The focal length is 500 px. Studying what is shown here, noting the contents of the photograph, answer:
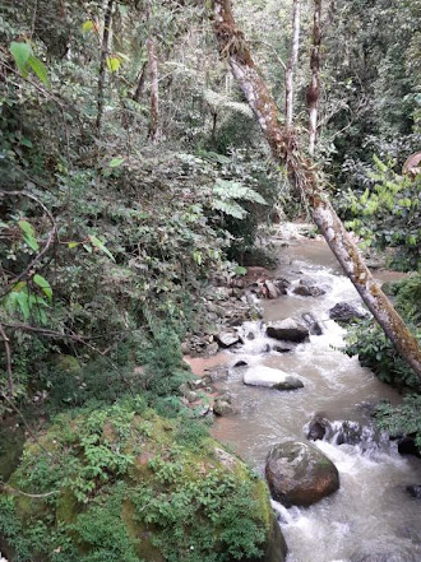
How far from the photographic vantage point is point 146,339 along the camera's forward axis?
637 centimetres

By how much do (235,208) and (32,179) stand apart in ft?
16.3

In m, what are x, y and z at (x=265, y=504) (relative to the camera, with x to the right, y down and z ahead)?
(0.54, 2.16, 4.82)

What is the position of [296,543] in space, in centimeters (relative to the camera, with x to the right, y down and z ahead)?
(90, 275, 519)

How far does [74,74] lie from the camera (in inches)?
200

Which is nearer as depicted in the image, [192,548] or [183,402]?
[192,548]

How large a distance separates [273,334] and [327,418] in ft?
8.82

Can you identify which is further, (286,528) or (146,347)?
(146,347)

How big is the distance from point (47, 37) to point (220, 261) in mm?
2906

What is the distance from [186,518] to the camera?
452cm

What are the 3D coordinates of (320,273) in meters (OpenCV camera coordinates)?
(2.90, -0.20, 12.97)

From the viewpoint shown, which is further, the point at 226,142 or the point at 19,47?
the point at 226,142

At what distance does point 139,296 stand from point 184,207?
3.98ft

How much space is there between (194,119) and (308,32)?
746 cm

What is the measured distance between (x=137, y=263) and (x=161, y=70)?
265 inches

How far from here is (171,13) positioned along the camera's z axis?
5357mm

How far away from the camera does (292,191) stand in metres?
5.46

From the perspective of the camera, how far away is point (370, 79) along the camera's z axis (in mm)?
17296

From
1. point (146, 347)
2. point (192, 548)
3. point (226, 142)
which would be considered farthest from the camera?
point (226, 142)

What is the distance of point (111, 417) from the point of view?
512 cm

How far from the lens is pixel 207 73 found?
457 inches

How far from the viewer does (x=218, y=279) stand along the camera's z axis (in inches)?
436

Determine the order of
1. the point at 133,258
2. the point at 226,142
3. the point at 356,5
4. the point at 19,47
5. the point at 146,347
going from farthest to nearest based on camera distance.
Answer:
the point at 356,5 → the point at 226,142 → the point at 146,347 → the point at 133,258 → the point at 19,47
